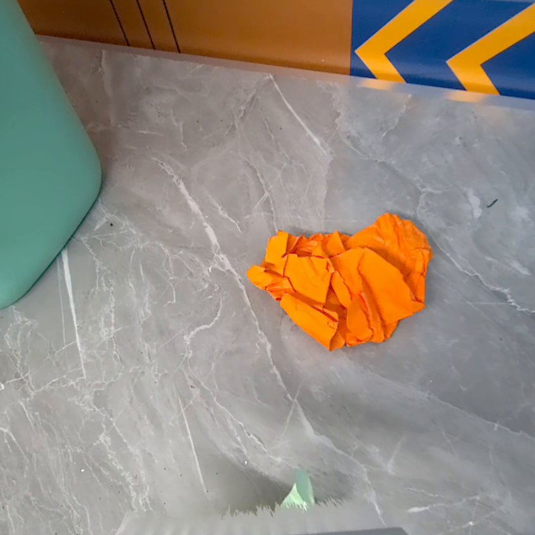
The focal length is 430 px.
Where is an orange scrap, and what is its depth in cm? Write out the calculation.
Pixel: (348, 286)
Endpoints: (272, 296), (426, 270)
Size in pixels = √((426 − 272)² + (296 − 270)²) = 156 px
Real size ≈ 10.4 cm
Depth = focal length × real size / size in pixels = 430 × 10.4 / 156 = 28.7 cm
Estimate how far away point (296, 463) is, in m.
0.271
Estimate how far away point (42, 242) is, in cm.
35.2
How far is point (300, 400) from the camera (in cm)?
28.6
